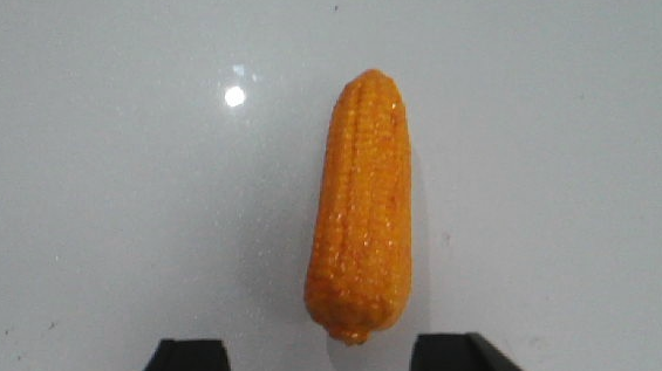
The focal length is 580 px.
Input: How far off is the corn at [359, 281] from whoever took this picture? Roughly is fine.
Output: 0.23 meters
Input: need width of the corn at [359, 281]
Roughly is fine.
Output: 0.04 meters
